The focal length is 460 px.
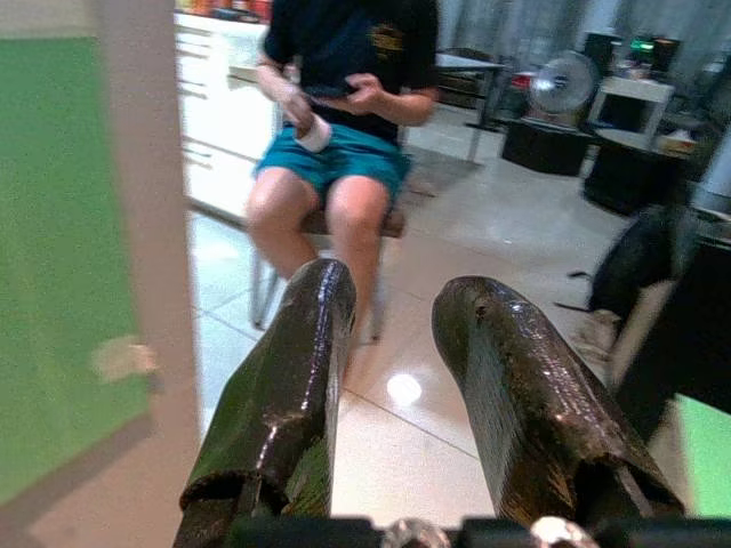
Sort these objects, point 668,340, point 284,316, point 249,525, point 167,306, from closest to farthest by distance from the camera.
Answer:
1. point 249,525
2. point 284,316
3. point 167,306
4. point 668,340

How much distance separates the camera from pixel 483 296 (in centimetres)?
8.1

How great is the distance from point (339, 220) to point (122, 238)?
2.038ft

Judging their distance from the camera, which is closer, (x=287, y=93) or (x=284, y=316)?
(x=284, y=316)

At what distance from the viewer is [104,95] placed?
0.34 metres

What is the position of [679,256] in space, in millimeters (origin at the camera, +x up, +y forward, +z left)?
(25, 905, -614)

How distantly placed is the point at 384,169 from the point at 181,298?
26.45 inches

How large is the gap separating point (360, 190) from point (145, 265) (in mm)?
631

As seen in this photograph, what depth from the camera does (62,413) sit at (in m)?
0.40

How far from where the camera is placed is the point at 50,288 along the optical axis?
1.160 feet

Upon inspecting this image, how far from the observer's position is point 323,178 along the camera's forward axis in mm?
1050

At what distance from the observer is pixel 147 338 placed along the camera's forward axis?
454 millimetres

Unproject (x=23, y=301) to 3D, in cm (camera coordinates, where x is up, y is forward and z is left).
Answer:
(-2.4, 34.0, 25.2)

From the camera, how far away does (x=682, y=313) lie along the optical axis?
2.898 feet

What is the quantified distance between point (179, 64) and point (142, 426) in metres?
0.36

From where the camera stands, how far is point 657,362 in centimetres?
93.7

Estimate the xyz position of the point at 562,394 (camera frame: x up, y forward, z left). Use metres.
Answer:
(-0.017, 0.061, -0.026)

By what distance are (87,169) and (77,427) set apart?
23.5cm

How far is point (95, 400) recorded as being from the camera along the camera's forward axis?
42.4 cm

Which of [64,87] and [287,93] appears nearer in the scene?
[64,87]

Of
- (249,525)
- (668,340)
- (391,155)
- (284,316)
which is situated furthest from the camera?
(391,155)

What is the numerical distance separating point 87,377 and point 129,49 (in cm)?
27.6

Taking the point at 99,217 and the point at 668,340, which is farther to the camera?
the point at 668,340
